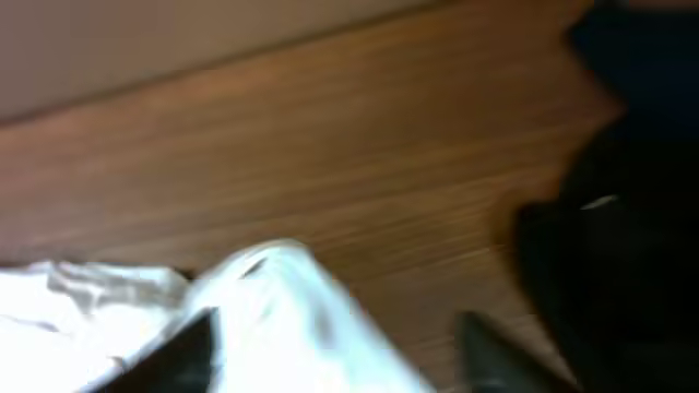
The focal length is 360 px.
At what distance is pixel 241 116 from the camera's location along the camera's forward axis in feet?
0.804

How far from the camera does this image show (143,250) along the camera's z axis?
224 millimetres

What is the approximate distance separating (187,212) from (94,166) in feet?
0.240

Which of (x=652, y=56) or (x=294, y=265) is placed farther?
(x=652, y=56)

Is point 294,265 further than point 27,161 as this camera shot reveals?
No

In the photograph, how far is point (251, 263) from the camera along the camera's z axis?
20.8cm

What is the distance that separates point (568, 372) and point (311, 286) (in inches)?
6.39

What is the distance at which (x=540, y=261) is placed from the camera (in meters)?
0.213

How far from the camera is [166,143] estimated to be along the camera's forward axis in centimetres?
24.0

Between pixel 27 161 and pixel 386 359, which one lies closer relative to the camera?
pixel 386 359

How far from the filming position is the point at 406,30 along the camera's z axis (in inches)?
10.29

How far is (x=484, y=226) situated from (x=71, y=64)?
0.274 metres

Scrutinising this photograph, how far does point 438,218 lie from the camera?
23.0 centimetres

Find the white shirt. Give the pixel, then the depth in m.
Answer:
(285,295), 0.199 m

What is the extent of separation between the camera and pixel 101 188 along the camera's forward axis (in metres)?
0.233

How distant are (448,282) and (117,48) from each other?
0.246 meters

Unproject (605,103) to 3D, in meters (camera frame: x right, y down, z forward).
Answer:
(0.184, -0.065, 0.249)

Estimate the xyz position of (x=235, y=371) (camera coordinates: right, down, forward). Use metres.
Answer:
(-0.059, 0.094, 0.187)
